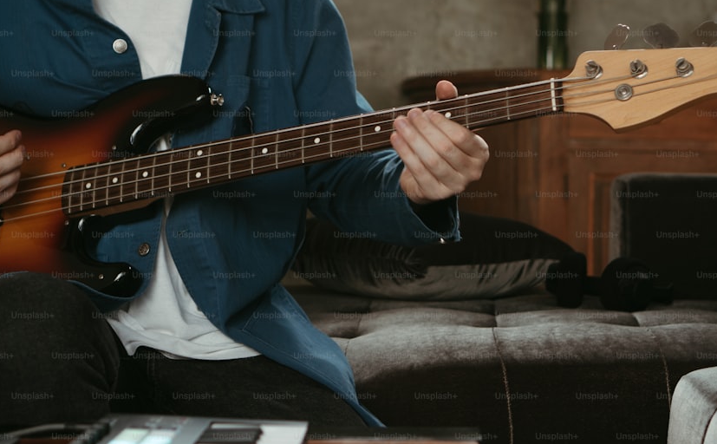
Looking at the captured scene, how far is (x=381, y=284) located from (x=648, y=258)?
0.67m

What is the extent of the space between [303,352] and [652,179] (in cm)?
129

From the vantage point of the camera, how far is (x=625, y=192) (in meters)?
1.99

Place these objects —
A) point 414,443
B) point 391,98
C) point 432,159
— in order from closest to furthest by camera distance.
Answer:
point 414,443 → point 432,159 → point 391,98

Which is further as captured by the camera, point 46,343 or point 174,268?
point 174,268

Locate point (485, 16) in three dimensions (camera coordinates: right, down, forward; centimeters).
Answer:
(52, -84, 327)

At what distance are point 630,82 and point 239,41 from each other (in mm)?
541

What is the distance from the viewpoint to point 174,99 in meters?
1.04

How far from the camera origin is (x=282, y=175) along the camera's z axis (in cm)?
113

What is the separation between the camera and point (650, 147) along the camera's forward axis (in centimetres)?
282

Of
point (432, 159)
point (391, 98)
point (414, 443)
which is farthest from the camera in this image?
point (391, 98)

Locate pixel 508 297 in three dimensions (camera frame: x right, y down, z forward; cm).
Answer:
(37, 19, 200)

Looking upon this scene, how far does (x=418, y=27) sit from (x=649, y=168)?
3.61ft

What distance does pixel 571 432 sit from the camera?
51.0 inches

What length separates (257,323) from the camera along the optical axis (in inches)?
40.5

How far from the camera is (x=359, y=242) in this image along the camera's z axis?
200cm

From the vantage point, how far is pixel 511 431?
1.30 metres

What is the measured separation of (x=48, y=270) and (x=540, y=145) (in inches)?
81.0

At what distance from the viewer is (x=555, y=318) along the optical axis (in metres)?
1.66

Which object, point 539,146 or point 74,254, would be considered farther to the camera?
point 539,146

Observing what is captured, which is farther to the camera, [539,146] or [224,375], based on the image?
[539,146]

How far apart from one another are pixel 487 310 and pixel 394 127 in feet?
3.34

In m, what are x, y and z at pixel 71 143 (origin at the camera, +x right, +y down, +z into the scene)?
(-0.39, -0.11, 1.09)
